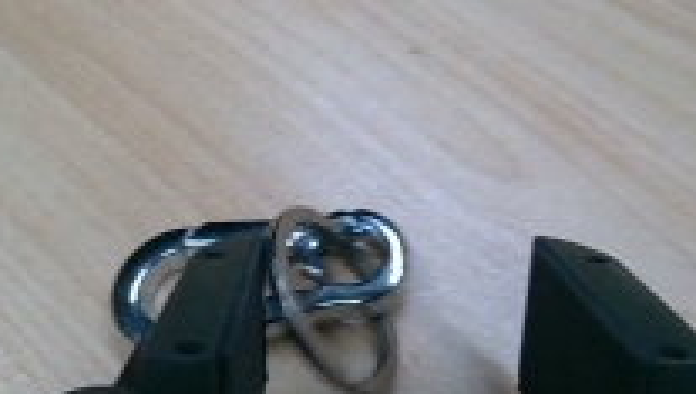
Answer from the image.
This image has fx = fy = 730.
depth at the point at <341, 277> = 4.6 inches
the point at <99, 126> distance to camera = 5.6 inches
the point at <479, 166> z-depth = 5.3 inches
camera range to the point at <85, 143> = 5.5 inches
